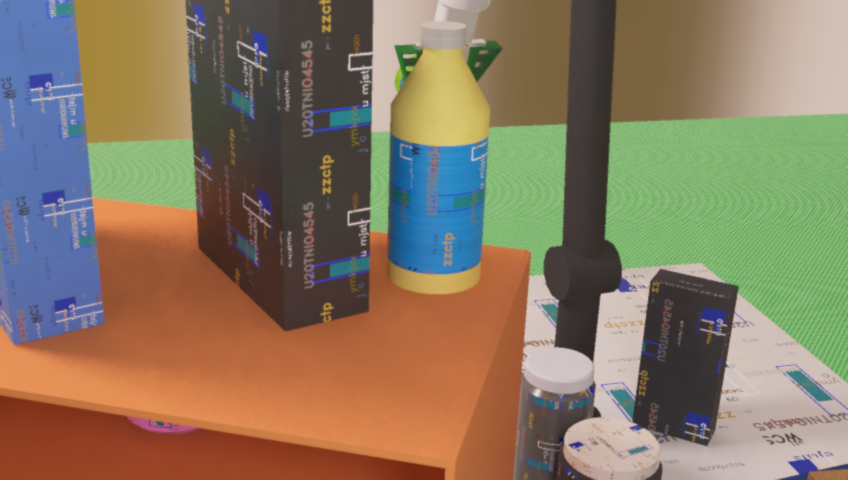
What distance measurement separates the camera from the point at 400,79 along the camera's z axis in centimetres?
129.9

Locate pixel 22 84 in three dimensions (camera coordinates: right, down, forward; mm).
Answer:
(-228, -88, 592)

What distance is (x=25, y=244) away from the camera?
624mm

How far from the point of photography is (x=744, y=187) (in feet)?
15.364

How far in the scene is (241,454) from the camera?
0.782m

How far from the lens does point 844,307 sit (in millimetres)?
3549

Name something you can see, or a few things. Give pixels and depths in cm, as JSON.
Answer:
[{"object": "bottle", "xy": [437, 169], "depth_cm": 69.5}]

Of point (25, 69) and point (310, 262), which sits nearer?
point (25, 69)

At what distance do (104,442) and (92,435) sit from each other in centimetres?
1.5

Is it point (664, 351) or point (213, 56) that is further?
point (664, 351)

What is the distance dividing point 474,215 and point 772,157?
185.94 inches

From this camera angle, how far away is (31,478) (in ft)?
2.445

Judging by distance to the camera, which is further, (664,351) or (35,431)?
(664,351)

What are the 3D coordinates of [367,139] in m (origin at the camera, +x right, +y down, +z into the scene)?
(-0.035, -0.063, 0.653)

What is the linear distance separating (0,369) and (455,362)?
0.270 meters

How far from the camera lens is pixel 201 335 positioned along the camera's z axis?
2.171 feet

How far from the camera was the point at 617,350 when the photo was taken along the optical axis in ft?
4.127

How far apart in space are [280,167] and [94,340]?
0.530ft
